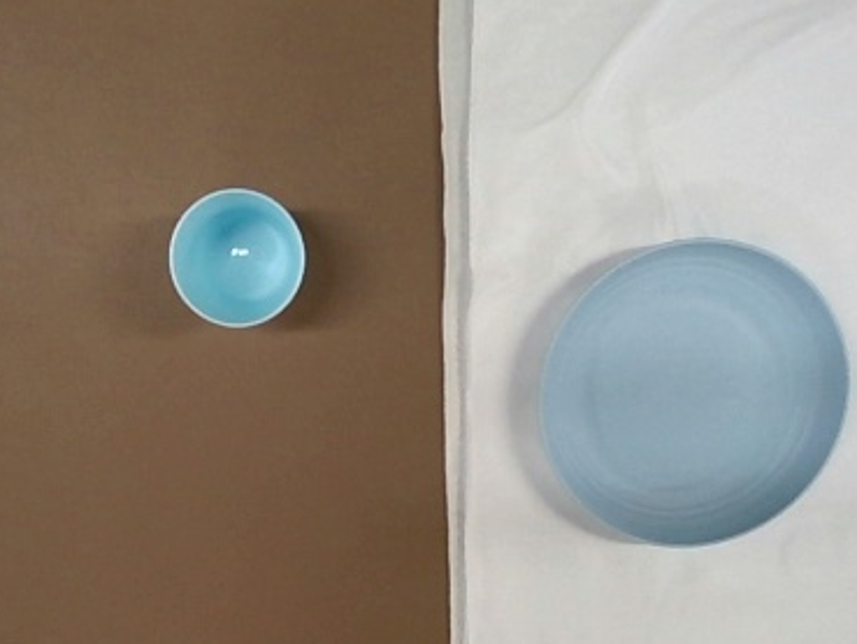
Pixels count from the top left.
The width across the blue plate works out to twenty-two centimetres.
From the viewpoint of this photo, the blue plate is fifty-nine centimetres away.
